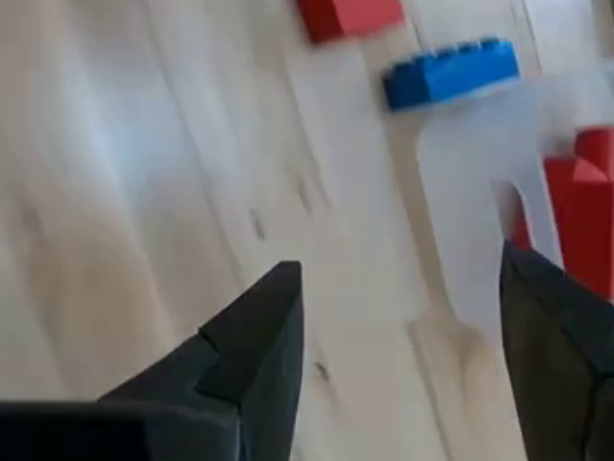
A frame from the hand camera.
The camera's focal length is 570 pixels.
More than 0.5 inches wide: is that true of the blue block near x=454, y=72? Reply YES or NO. YES.
Quick one: depth of the red block near x=350, y=6 in inches? About 10.0 inches.
Compute the real length of the blue block near x=454, y=72. Answer in inches. About 2.7 inches.
depth of the blue block near x=454, y=72
Answer in inches. About 10.7 inches.
